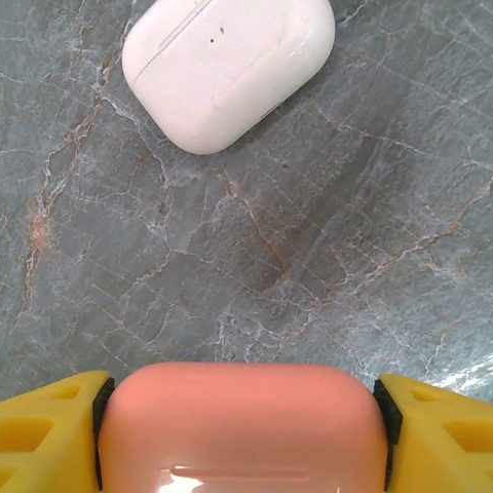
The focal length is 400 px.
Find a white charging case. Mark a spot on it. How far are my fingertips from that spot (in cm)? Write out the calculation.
Where the fingertips would meet: at (249, 394), depth ≈ 9.3 cm
White charging case: at (210, 66), depth ≈ 10.9 cm
Ahead = object depth − fingertip depth = 10.9 − 9.3 = 1.6 cm
Right of the fingertips ≈ -1.1 cm
Down from the fingertips ≈ -8.3 cm
Straight-line distance = √(ahead² + right² + down²) = √(1.6² + (-1.1)² + (-8.3)²) = 8.5 cm
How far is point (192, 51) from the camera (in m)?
0.109
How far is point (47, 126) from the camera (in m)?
0.151
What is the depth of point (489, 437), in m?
0.071
